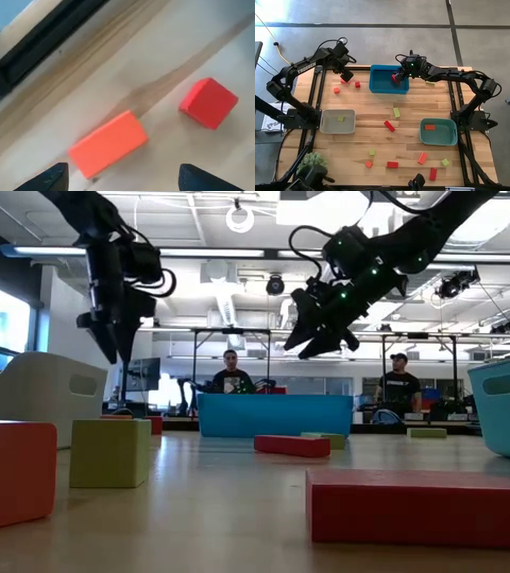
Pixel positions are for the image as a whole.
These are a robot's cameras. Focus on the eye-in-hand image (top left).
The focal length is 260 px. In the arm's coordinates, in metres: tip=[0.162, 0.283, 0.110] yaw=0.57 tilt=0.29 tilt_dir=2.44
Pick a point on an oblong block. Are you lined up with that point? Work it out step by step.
Oblong block: at (107, 143)
Spot straight below the gripper: (128, 148)
Error right in the image ≈ -0.017 m
Error up in the image ≈ 0.004 m
Image right, in the arm's axes = (cos(yaw), sin(yaw)) = (cos(0.57), sin(0.57)) = (0.842, 0.540)
Image up, in the arm's axes = (-sin(yaw), cos(yaw)) = (-0.540, 0.842)
Move = error right × image right + error up × image up = -0.017 × (0.842, 0.540) + 0.004 × (-0.540, 0.842) = (-0.016, -0.006) m
Target = tip + move = (0.162, 0.283) + (-0.016, -0.006) = (0.146, 0.277) m
Distance to move = √((-0.016)² + (-0.006)²) = 0.017 m
Lined up (within 0.02 m)? 0.017 < 0.02, so yes
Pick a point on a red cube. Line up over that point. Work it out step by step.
Red cube: at (208, 102)
Spot straight below the gripper: (128, 148)
Error right in the image ≈ 0.060 m
Error up in the image ≈ 0.035 m
Image right, in the arm's axes = (cos(yaw), sin(yaw)) = (cos(0.57), sin(0.57)) = (0.842, 0.540)
Image up, in the arm's axes = (-sin(yaw), cos(yaw)) = (-0.540, 0.842)
Move = error right × image right + error up × image up = 0.060 × (0.842, 0.540) + 0.035 × (-0.540, 0.842) = (0.032, 0.062) m
Target = tip + move = (0.162, 0.283) + (0.032, 0.062) = (0.194, 0.345) m
Distance to move = √(0.032² + 0.062²) = 0.070 m
Lined up before moving (within 0.02 m)? 0.070 ≥ 0.02, so no
